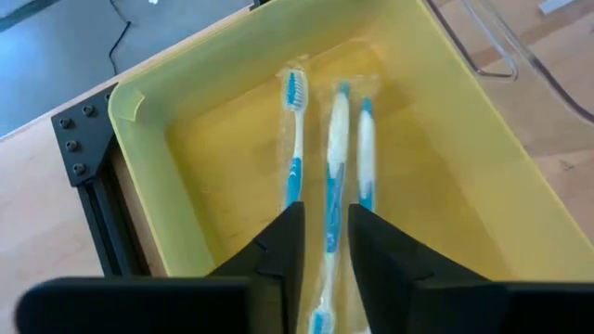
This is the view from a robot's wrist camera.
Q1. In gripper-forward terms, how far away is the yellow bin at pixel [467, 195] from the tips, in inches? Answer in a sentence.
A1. The gripper's remaining advance to be level with the yellow bin at pixel [467, 195] is 3.7 in.

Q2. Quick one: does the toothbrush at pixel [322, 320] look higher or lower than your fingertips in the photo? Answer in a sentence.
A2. In the photo, the toothbrush at pixel [322, 320] appears lower than the fingertips.

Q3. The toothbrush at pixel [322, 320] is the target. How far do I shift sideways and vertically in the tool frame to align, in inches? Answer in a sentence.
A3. Move the gripper 0.2 in to the right and 4.0 in down.

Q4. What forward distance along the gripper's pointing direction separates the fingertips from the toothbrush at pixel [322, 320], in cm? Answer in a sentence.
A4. The toothbrush at pixel [322, 320] lies ahead of the gripper tips, along the gripper axis, by 5.2 cm.

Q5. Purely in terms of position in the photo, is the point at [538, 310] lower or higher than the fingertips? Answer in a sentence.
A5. In the photo, the point at [538, 310] appears lower than the fingertips.

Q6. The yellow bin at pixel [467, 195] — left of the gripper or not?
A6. no

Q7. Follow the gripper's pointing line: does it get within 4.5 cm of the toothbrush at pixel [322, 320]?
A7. no

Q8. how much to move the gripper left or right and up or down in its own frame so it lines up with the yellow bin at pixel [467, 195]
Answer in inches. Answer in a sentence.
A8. Move the gripper 4.2 in to the right and 1.3 in down.

